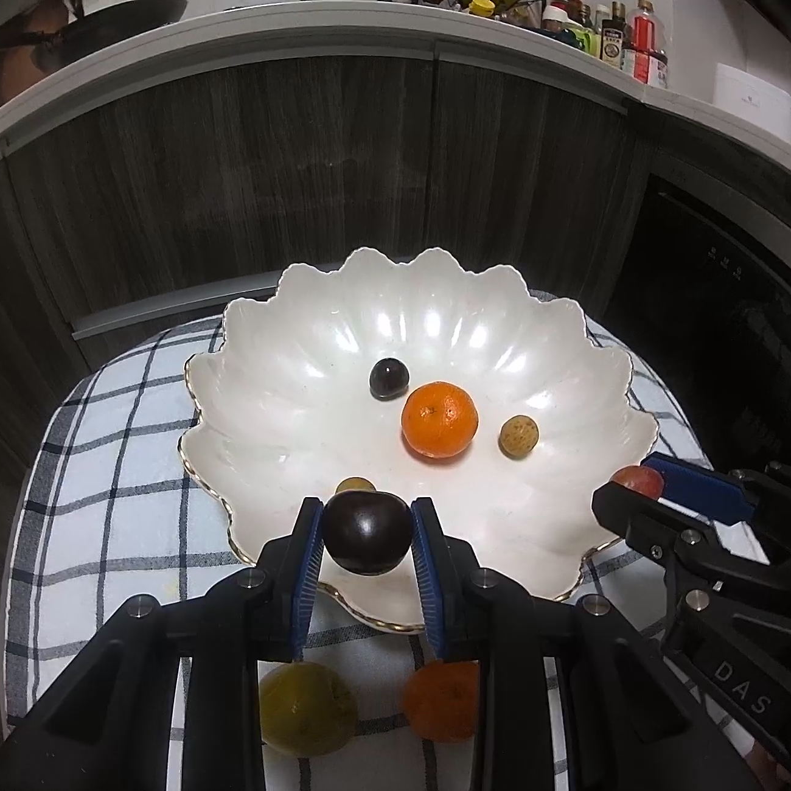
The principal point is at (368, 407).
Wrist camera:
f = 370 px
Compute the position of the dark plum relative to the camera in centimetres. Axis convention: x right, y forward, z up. (0.1, 10.5, -3.4)
